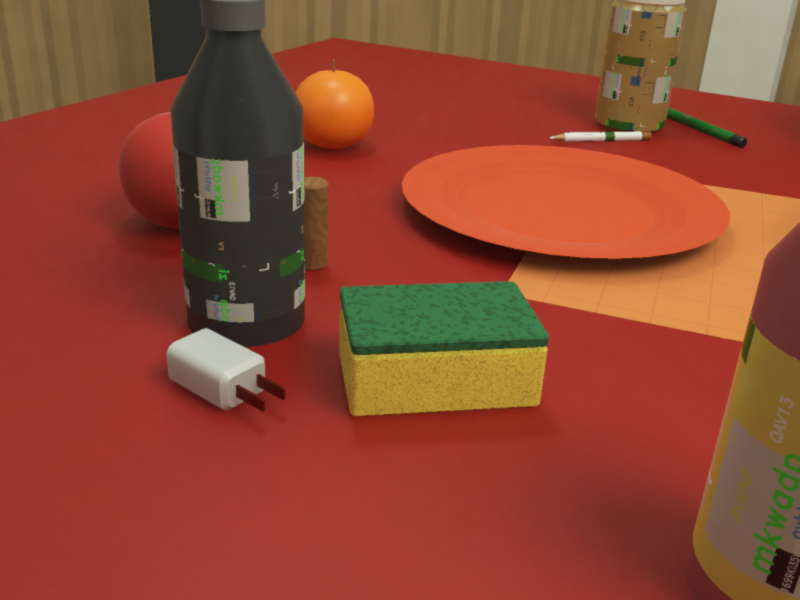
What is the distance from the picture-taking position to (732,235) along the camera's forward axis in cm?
62.1

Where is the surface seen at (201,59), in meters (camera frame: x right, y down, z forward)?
(-0.094, -0.114, 0.403)

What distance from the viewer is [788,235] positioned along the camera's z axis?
25.9 centimetres

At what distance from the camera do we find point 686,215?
624mm

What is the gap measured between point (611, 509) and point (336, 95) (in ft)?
1.577

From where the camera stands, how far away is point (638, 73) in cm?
82.2

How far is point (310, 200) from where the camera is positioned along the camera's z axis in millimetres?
516

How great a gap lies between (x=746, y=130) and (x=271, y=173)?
648 millimetres

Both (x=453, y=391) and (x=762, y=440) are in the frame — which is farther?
(x=453, y=391)

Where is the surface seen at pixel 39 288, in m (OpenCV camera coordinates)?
(-0.212, -0.007, 0.501)

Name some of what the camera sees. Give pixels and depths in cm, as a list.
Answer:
- plug (220, 370): 38.9 cm
- bottle (240, 182): 40.9 cm

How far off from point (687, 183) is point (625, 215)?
0.078 metres

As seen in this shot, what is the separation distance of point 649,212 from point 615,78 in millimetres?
244

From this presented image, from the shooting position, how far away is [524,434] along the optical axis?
1.283ft

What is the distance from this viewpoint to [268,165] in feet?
1.348

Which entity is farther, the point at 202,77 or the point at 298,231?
the point at 298,231

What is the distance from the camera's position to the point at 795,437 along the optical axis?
253 mm

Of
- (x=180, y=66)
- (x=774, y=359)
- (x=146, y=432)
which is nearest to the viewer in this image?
(x=774, y=359)
